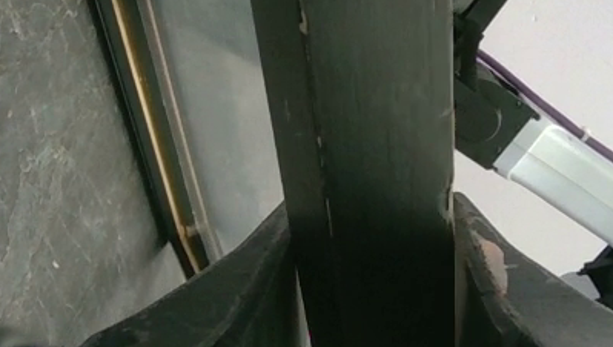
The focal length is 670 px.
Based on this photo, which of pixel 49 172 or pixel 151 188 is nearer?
pixel 49 172

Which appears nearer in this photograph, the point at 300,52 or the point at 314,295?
the point at 300,52

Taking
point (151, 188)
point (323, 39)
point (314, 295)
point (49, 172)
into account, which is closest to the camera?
point (323, 39)

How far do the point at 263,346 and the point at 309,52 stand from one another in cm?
3.8

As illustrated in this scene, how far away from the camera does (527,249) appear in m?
0.88

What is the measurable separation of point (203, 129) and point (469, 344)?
39.8 centimetres

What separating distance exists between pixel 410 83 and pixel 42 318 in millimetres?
264

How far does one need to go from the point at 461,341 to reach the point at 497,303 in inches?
0.93

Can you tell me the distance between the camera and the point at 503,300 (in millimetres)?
84

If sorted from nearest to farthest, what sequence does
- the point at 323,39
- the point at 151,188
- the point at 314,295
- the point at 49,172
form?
1. the point at 323,39
2. the point at 314,295
3. the point at 49,172
4. the point at 151,188

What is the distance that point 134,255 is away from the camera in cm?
42.5

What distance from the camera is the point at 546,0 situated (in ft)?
2.45

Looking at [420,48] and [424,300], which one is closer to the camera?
[420,48]

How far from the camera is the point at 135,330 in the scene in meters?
0.08

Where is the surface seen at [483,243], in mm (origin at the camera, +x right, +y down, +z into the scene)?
(28, 11, 105)

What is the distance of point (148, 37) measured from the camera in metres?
0.41

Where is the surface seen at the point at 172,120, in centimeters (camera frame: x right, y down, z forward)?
(-8.6, -3.6, 44.9)

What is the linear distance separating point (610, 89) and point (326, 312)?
78.6 centimetres

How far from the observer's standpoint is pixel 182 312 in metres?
0.09

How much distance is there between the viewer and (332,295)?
10.5 centimetres

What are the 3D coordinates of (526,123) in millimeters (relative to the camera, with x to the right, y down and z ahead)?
(162, -37, 474)

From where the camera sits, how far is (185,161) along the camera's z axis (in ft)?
1.52
